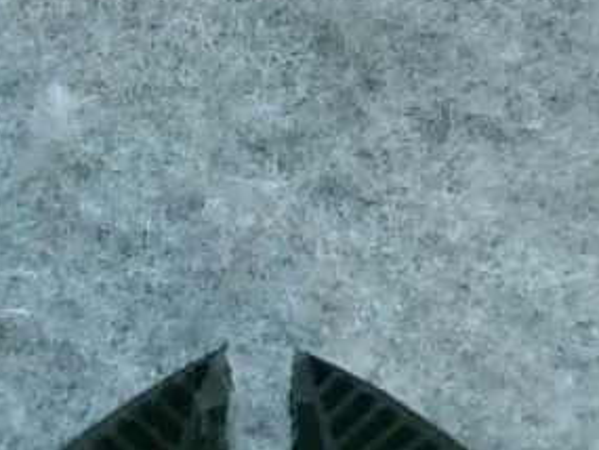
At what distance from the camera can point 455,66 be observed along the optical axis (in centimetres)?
13.6

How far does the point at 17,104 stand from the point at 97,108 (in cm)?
1.2

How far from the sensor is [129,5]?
0.459 ft

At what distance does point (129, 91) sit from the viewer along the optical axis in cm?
13.9

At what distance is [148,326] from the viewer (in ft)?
0.445

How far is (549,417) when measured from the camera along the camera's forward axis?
130mm

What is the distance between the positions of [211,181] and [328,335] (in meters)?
0.028

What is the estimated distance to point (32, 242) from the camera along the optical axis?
138mm

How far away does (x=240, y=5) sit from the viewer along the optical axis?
13.9cm

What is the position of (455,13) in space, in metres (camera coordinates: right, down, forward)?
(0.022, -0.030, 0.136)

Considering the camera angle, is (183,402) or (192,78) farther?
(192,78)

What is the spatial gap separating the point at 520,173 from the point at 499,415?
3.4 centimetres

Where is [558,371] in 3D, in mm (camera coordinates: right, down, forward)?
(35, 20, 130)

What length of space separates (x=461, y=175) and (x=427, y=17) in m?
0.023

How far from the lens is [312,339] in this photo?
134 mm

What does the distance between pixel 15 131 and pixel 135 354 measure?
3.7cm

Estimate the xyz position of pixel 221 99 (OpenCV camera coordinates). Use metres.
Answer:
(-0.011, -0.018, 0.138)

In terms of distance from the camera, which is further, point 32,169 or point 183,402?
point 32,169

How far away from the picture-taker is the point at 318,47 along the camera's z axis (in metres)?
0.137

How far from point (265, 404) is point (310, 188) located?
3.1 centimetres
